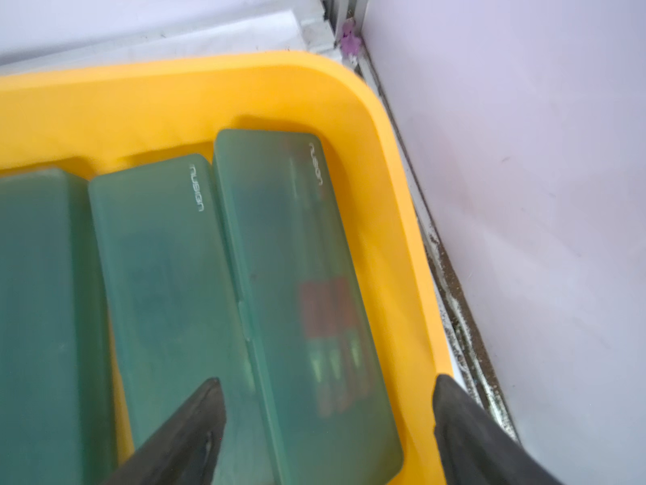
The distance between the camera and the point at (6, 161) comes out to 6.0 in.
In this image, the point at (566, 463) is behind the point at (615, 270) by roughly 2.6 in.
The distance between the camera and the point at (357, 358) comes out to 6.2 in.
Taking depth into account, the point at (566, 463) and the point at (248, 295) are 9.4 in apart.
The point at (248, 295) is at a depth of 6.2 in.
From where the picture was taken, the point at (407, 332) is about 5.6 in away.
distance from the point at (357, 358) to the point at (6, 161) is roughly 8.8 in
